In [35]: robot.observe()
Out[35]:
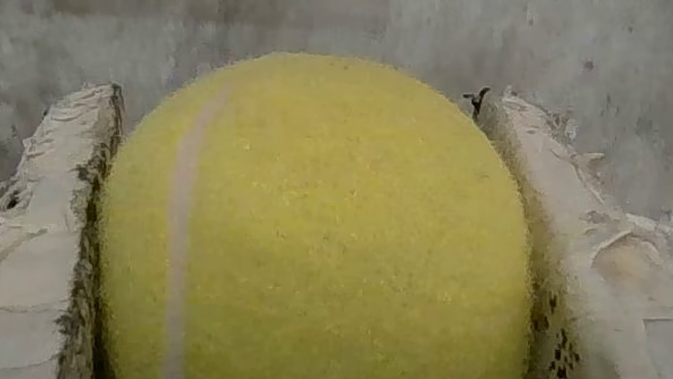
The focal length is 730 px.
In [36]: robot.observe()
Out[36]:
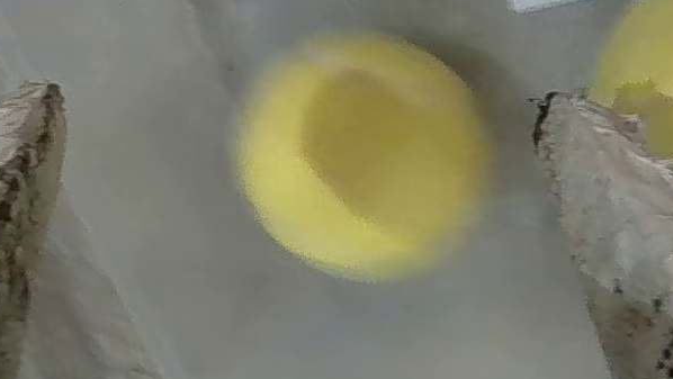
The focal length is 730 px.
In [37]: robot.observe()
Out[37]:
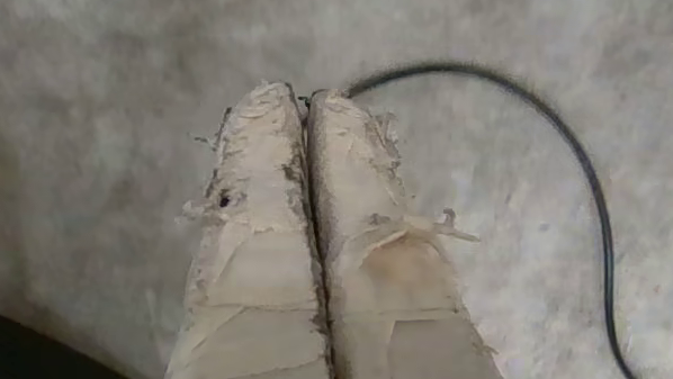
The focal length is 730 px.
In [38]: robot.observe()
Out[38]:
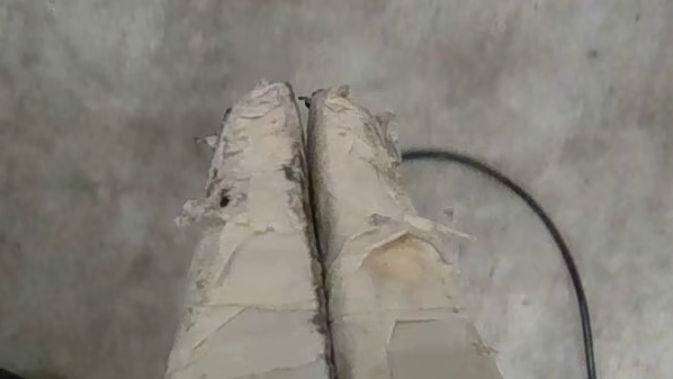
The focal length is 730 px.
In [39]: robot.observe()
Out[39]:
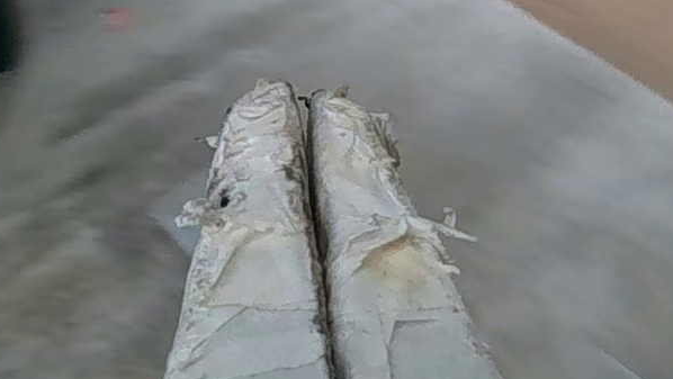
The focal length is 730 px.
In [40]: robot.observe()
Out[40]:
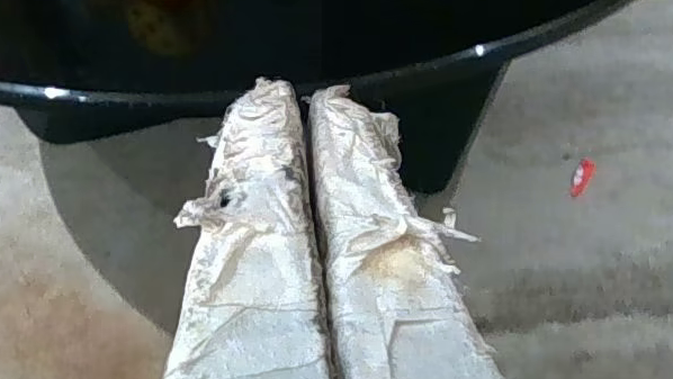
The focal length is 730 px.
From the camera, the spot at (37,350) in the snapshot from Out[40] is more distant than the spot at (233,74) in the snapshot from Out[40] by 13.3 inches.
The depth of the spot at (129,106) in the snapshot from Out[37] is 19.1 inches.
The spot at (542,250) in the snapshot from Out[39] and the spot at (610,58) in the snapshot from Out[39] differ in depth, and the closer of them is the spot at (542,250) in the snapshot from Out[39].
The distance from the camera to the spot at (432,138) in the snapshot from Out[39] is 38.3 inches.
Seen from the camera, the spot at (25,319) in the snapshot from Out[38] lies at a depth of 22.0 inches.
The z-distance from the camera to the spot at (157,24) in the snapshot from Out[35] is 22.3 inches.
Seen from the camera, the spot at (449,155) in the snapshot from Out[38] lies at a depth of 22.3 inches.
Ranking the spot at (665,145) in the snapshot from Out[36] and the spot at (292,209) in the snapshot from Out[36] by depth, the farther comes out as the spot at (292,209) in the snapshot from Out[36].
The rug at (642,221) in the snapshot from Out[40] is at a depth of 35.2 inches.
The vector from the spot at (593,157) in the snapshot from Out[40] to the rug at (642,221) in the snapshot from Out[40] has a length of 4.1 inches.
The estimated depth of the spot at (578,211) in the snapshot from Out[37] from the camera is 21.0 inches.
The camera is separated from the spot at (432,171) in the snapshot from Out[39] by 36.9 inches.
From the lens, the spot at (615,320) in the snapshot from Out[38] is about 23.4 inches away.
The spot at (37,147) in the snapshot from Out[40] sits 38.3 inches from the camera.
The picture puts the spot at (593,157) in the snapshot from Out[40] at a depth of 37.7 inches.
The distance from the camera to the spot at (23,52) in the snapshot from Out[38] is 21.1 inches.
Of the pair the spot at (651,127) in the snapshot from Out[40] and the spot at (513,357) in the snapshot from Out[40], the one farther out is the spot at (651,127) in the snapshot from Out[40].
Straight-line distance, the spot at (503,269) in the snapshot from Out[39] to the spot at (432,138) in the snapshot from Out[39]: 8.2 inches.
